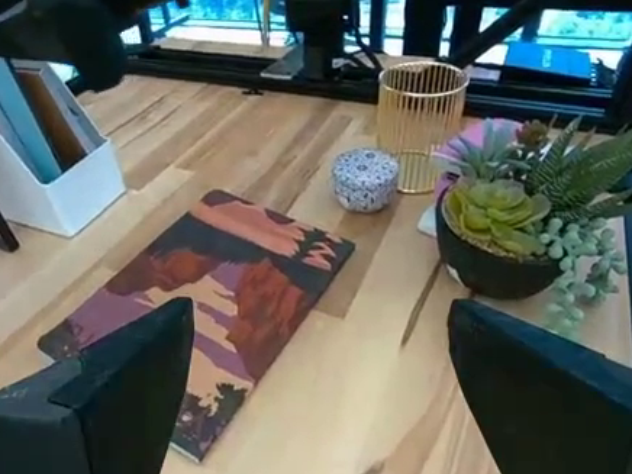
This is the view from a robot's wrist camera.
If we cropped this photo down to only its right half, would the plant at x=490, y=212 still be in it?
Yes
Does hugging the right side of the frame give less or more clearance from the plant than hugging the left side?
Less
